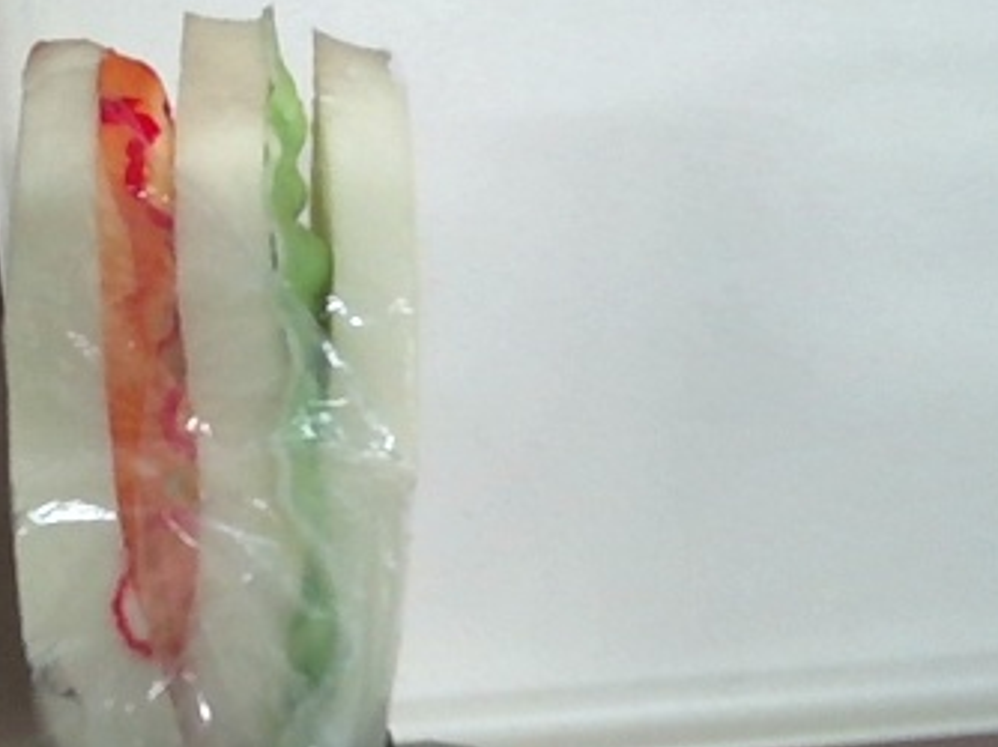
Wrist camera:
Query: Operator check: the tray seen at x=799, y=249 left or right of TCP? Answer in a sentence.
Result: To grasp the tray seen at x=799, y=249, the jaws have to slide right.
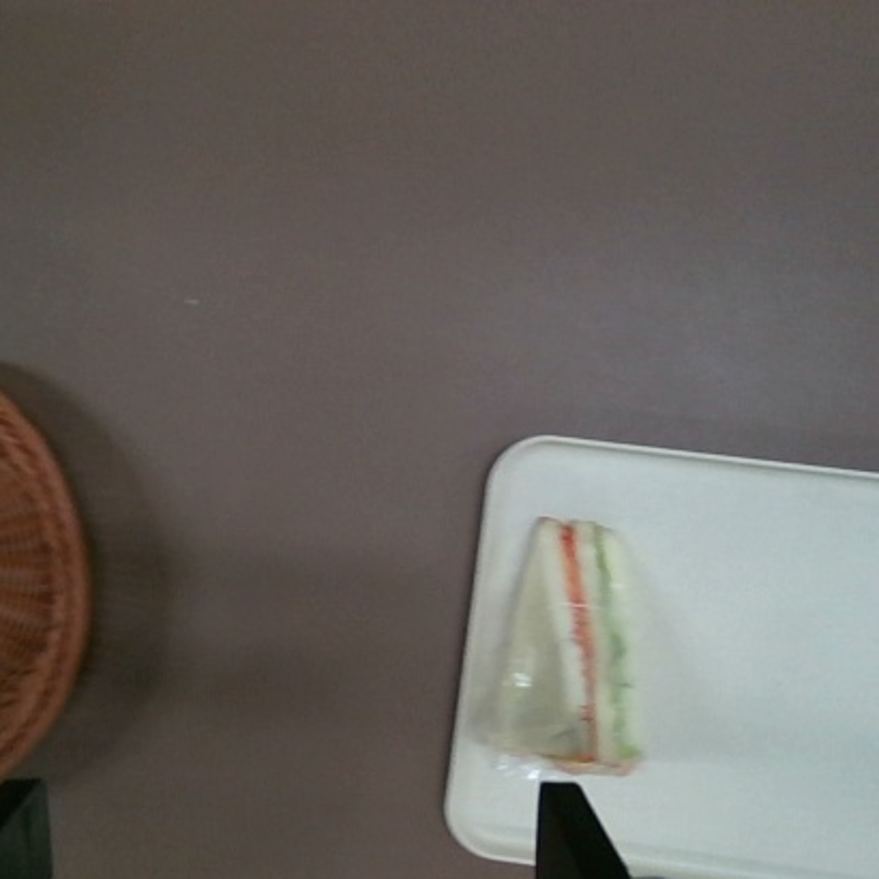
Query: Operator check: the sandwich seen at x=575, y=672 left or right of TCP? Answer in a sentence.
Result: To grasp the sandwich seen at x=575, y=672, the jaws have to slide right.
